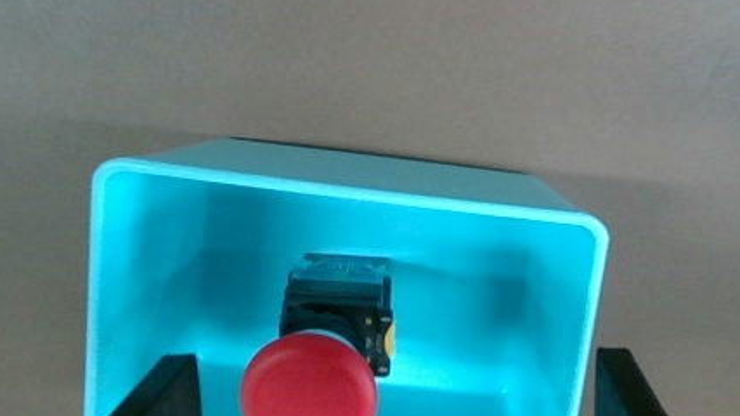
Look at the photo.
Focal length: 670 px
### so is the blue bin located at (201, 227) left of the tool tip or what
Yes.

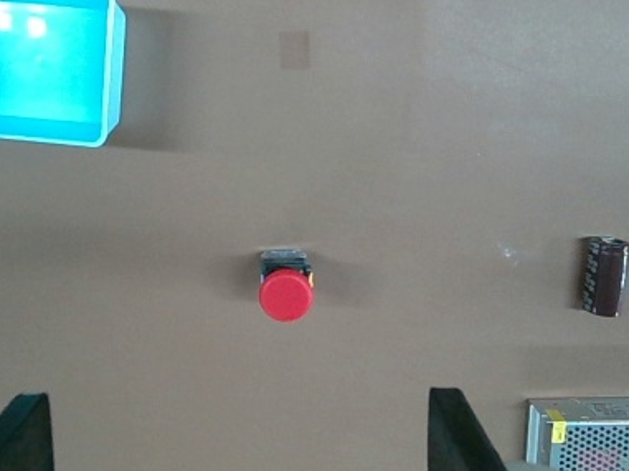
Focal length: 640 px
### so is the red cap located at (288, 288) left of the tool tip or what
No.

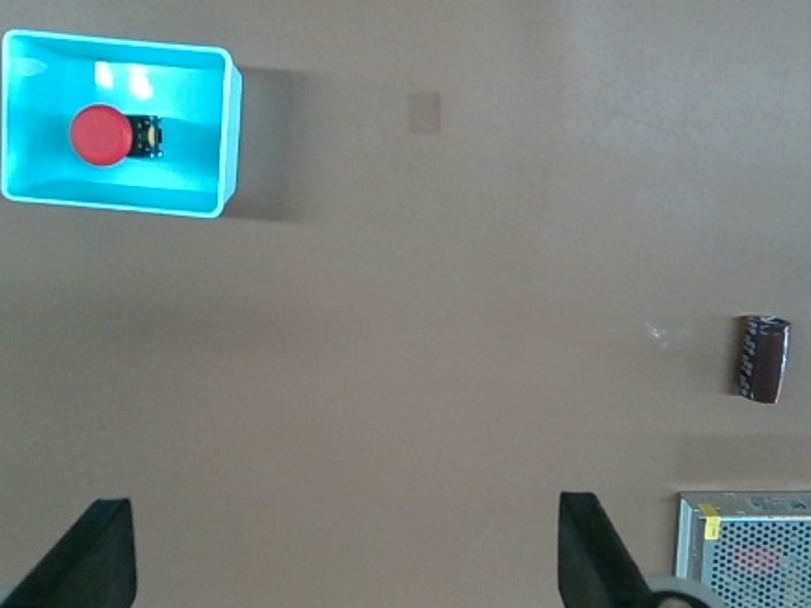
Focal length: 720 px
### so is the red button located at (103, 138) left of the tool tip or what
Yes.

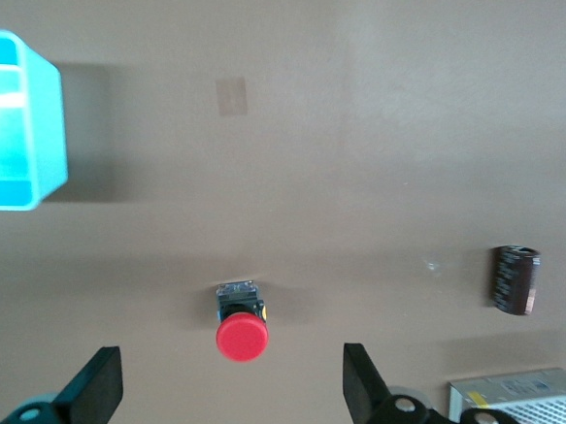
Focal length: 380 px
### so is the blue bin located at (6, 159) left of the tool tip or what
Yes.

